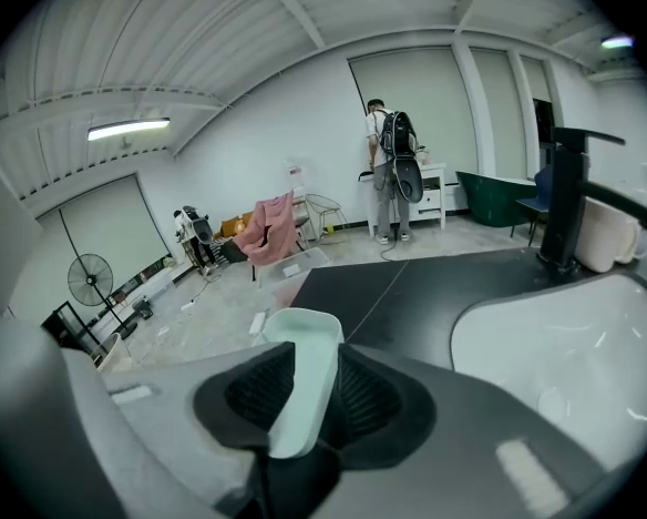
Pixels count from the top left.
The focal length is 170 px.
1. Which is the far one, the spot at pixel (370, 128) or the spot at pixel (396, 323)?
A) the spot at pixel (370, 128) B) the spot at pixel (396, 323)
A
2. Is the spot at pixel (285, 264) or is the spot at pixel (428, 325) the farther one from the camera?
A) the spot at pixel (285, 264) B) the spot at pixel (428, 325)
A
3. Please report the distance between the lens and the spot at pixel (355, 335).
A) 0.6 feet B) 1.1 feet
A
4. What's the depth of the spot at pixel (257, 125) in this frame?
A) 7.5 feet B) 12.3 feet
A
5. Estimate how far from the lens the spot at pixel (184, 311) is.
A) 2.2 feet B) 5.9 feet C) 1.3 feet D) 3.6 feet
B
